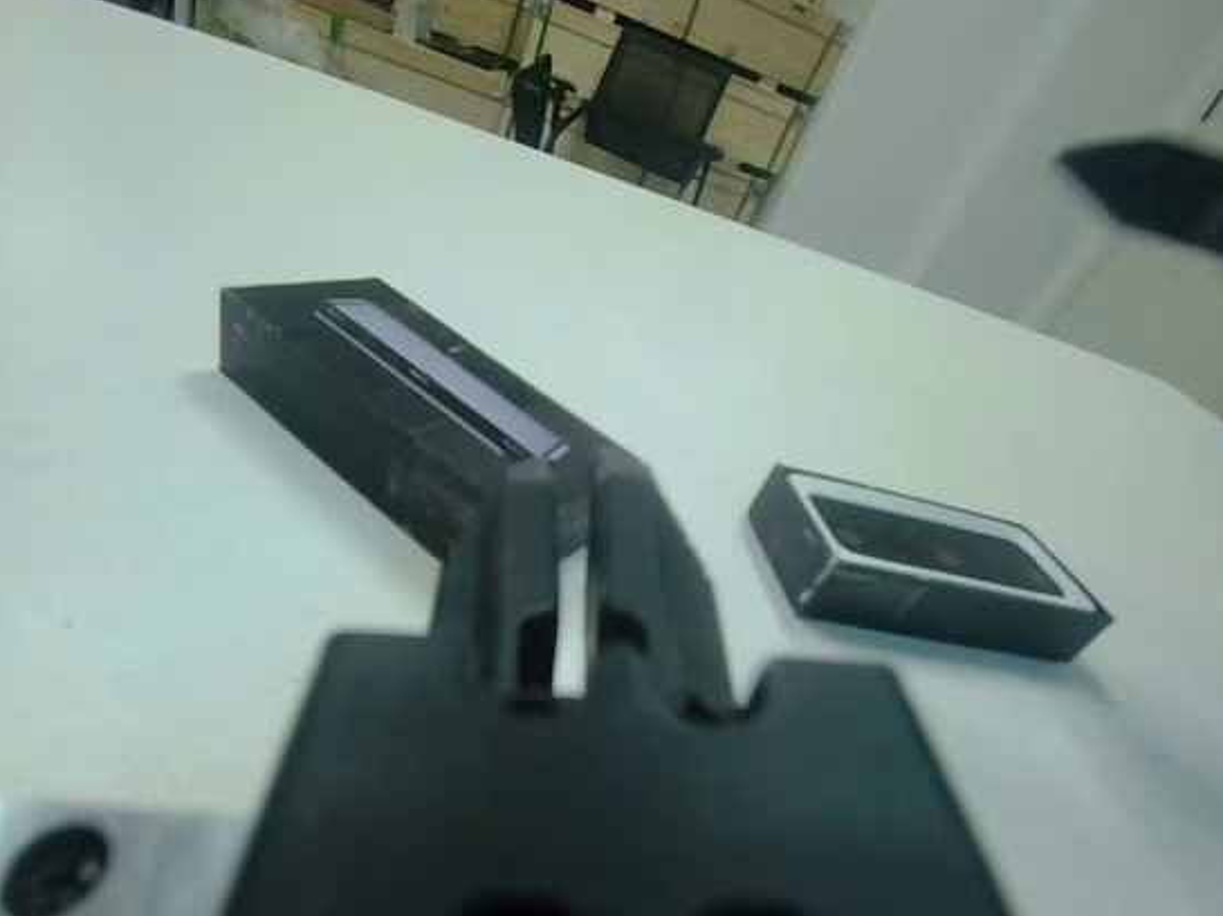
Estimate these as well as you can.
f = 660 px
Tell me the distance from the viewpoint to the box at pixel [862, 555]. The camera is 20.0 centimeters from the box at pixel [862, 555].
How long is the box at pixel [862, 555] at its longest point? 11.8 centimeters.
